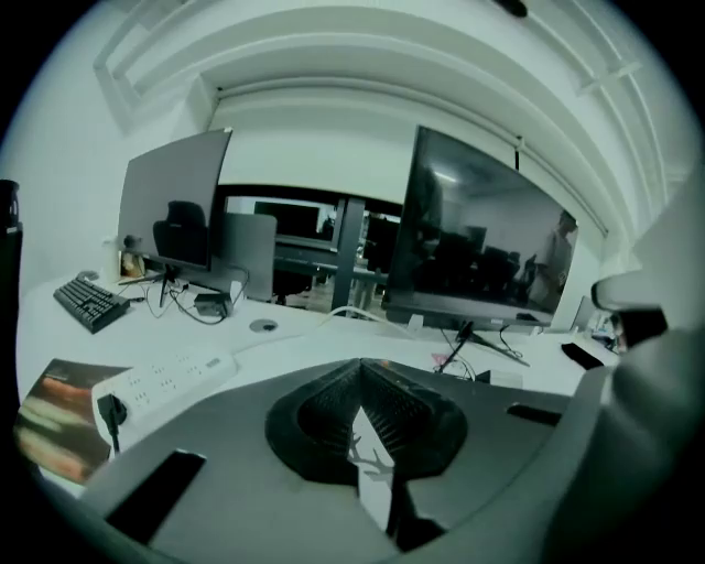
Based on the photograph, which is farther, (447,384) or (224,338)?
(224,338)

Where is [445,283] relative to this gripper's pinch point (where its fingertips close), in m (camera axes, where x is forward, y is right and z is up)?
(0.193, 0.171, 0.047)

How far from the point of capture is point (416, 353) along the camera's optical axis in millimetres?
361

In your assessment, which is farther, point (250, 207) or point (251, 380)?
point (250, 207)

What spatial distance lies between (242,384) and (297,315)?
0.831ft

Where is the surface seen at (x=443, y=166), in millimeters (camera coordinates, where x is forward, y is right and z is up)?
(242, 159, 204)

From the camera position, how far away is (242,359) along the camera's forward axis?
0.794 feet

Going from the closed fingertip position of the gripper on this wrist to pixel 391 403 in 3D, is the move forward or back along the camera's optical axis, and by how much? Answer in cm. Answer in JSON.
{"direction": "back", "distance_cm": 3.8}

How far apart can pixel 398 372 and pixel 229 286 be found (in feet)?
1.737

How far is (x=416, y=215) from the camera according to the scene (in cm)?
26.9

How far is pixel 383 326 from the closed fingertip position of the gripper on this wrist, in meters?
0.375

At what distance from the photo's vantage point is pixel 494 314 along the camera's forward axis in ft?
1.065

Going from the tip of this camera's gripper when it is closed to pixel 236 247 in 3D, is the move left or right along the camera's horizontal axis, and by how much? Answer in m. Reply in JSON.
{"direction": "left", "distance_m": 0.339}

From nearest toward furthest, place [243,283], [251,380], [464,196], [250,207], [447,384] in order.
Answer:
[447,384] → [251,380] → [464,196] → [243,283] → [250,207]

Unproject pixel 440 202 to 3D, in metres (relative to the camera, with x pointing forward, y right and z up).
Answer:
(0.260, 0.152, 0.140)

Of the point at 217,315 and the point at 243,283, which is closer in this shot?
the point at 217,315

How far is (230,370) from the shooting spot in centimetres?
19.7

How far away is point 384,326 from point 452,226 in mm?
319

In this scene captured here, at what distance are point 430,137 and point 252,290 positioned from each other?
21.81 inches

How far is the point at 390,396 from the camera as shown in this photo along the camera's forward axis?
73 mm

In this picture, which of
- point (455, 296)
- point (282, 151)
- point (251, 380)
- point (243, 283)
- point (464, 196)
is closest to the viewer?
point (251, 380)

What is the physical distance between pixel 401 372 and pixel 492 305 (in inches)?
14.79

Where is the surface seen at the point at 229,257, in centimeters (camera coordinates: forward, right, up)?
(41.1, -35.9, 6.7)

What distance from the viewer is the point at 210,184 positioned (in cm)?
27.7

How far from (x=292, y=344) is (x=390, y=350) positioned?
0.215 m

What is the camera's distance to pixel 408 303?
1.031 feet

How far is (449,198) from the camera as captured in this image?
0.258 m
